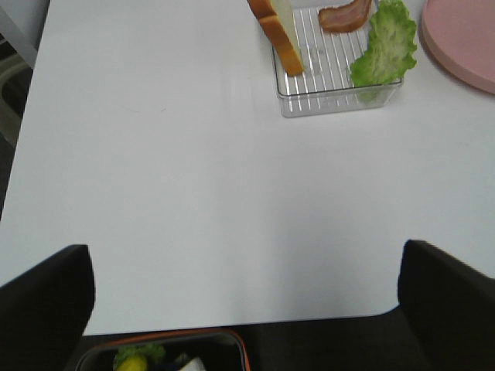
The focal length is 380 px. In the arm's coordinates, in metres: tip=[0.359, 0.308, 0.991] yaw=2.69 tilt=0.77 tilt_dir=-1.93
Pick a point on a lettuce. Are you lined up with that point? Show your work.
Lettuce: at (387, 58)
Where the gripper would land, going straight down: (261, 311)
Gap right in the image ≈ 0.140 m
Gap up in the image ≈ 0.258 m
Image right, in the arm's axes = (cos(yaw), sin(yaw)) = (cos(2.69), sin(2.69)) = (-0.900, 0.436)
Image up, in the arm's axes = (-sin(yaw), cos(yaw)) = (-0.436, -0.900)
Move = gap right × image right + gap up × image up = 0.140 × (-0.900, 0.436) + 0.258 × (-0.436, -0.900) = (-0.238, -0.171) m
New position = tip + move = (0.359, 0.308) + (-0.238, -0.171) = (0.121, 0.137) m
Length of the move = √((-0.238)² + (-0.171)²) = 0.293 m
Lined up (within 0.02 m)? 0.293 ≥ 0.02, so no
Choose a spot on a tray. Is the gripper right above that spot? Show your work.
Tray: at (312, 100)
Where the gripper would land, going straight down: (261, 311)
Gap right in the image ≈ 0.057 m
Gap up in the image ≈ 0.213 m
Image right, in the arm's axes = (cos(yaw), sin(yaw)) = (cos(2.69), sin(2.69)) = (-0.900, 0.436)
Image up, in the arm's axes = (-sin(yaw), cos(yaw)) = (-0.436, -0.900)
Move = gap right × image right + gap up × image up = 0.057 × (-0.900, 0.436) + 0.213 × (-0.436, -0.900) = (-0.144, -0.167) m
New position = tip + move = (0.359, 0.308) + (-0.144, -0.167) = (0.215, 0.141) m
Length of the move = √((-0.144)² + (-0.167)²) = 0.221 m
Lined up (within 0.02 m)? 0.221 ≥ 0.02, so no
